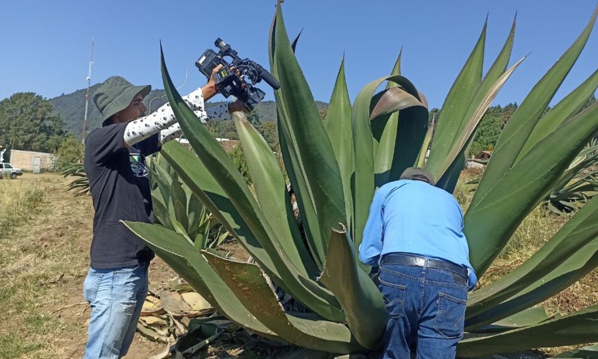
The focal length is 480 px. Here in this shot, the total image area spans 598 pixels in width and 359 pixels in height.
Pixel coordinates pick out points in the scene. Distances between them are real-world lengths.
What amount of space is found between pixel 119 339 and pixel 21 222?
5.52 meters

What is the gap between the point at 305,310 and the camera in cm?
218

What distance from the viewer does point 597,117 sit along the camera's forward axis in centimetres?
145

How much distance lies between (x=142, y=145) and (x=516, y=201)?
5.20 feet

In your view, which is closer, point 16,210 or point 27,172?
point 16,210

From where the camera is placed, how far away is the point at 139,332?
9.65ft

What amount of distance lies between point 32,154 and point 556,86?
51.4 meters

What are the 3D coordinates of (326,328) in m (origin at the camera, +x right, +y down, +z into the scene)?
(0.10, 0.54, 1.76)

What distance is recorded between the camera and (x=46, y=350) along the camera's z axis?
2802mm

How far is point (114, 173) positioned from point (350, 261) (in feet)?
4.11

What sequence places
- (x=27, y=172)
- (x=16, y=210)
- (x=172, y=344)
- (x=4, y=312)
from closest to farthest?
1. (x=172, y=344)
2. (x=4, y=312)
3. (x=16, y=210)
4. (x=27, y=172)

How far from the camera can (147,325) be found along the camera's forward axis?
2.91 metres

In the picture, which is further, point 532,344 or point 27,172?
point 27,172

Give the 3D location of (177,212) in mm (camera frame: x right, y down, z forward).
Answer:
(-1043, 282, 4117)

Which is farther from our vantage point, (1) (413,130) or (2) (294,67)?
(1) (413,130)

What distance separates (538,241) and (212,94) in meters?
3.33

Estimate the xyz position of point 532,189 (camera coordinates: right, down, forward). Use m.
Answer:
(0.77, 0.03, 1.58)

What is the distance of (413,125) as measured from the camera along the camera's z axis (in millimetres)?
2305

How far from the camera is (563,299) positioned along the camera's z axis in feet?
9.87

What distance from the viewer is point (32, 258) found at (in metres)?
4.68

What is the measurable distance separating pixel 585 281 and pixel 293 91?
2733 mm

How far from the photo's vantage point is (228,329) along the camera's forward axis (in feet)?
8.28

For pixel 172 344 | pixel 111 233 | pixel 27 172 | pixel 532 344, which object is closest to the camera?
pixel 532 344
